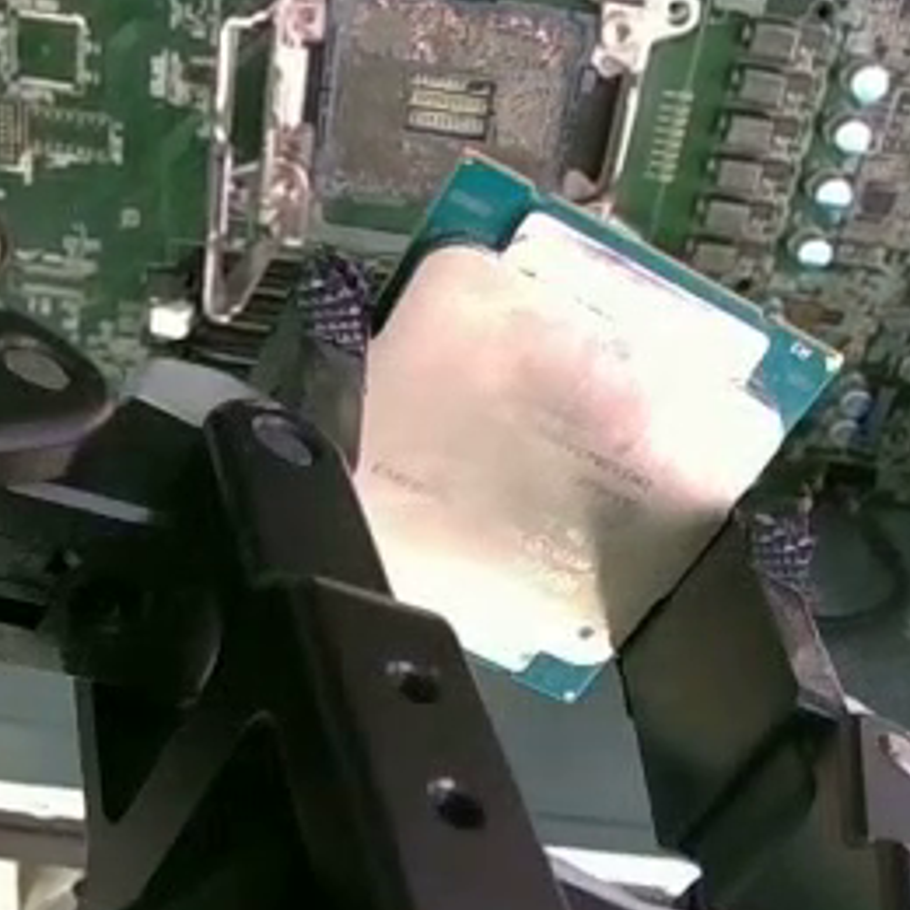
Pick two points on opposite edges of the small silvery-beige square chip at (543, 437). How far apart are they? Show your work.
True span ≈ 4.0 cm
Edge pixels: (373, 337), (708, 535)
Apparent span = √((708 − 373)² + (535 − 337)²) = 389 px
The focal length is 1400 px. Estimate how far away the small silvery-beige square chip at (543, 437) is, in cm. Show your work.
Distance from the camera = focal length × true span / apparent span = 1400 × 4.0 / 389 = 14.4 cm
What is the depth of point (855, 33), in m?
0.307
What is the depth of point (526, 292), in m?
0.137
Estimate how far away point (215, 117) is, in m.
0.322
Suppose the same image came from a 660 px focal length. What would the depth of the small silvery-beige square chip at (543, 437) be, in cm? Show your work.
Distance from the camera = focal length × true span / apparent span = 660 × 4.0 / 389 = 6.8 cm
